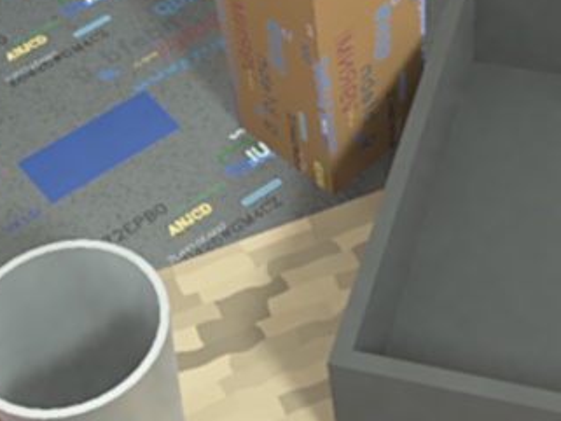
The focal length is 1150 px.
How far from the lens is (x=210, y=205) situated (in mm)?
609

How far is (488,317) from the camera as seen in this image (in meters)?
0.544

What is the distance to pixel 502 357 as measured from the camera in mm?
529

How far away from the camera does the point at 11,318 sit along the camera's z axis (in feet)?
1.513

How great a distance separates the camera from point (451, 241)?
574 mm

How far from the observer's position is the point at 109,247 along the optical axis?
45.2 centimetres
